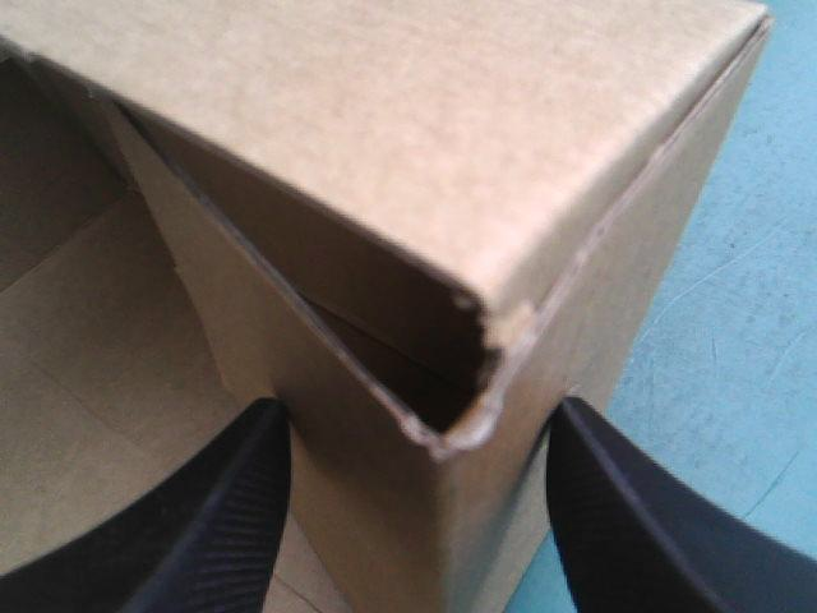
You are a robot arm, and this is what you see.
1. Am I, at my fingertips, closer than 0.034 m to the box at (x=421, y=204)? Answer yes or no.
No
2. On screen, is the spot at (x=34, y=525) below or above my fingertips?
Below
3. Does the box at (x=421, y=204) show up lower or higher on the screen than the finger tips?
Higher
